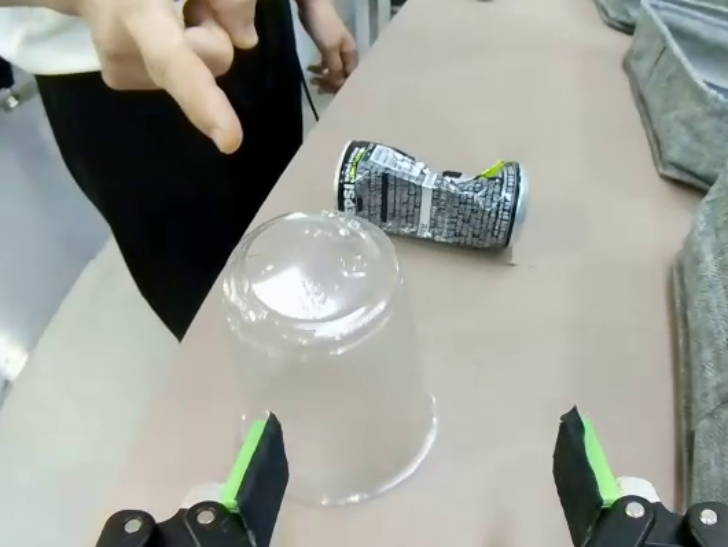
- Pixel column 595, row 423 is how far from the camera? Tell me briefly.
- 22.1 cm from the camera.
- Find the distance between pixel column 105, row 338 and the camera. Tell me briefly.
- About 135.8 cm.
- Check which of pixel column 0, row 404 and pixel column 533, row 298 is farther from the camera. Answer in a sentence.
- It's pixel column 0, row 404.
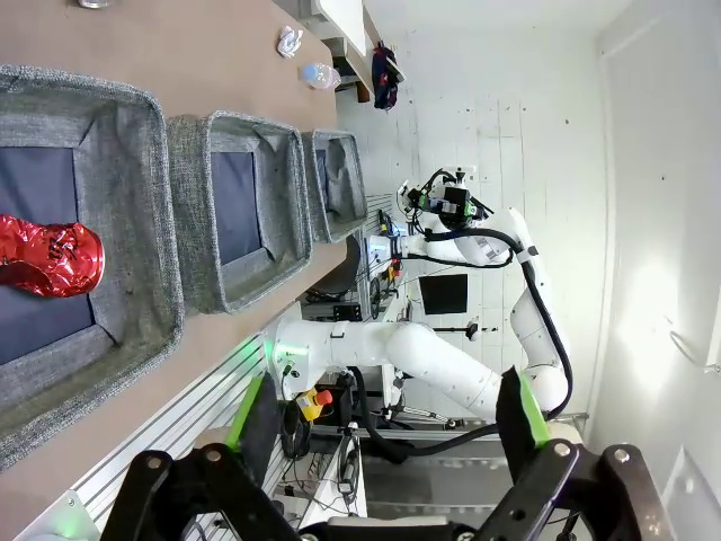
- Pixel column 533, row 69 is how far from the camera? Tell me briefly.
- 299.1 cm from the camera.
- Find the distance between the red can near column 51, row 257 and the camera. Tell me briefly.
- About 22.9 cm.
- Check which of pixel column 400, row 78 and pixel column 241, row 514 is farther from the camera. Answer in a sentence.
- It's pixel column 400, row 78.
